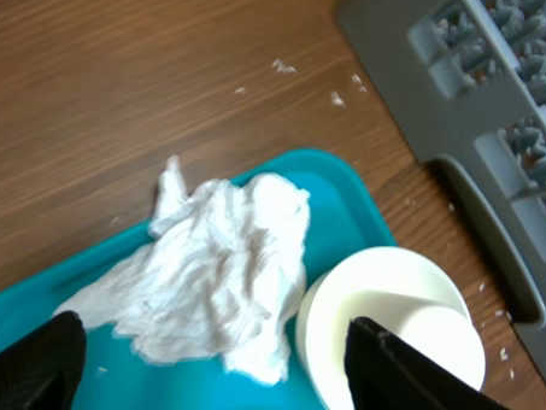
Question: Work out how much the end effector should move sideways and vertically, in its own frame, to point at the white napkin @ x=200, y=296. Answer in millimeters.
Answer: 10 to the left, then 102 down

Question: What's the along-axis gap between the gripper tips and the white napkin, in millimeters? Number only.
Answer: 131

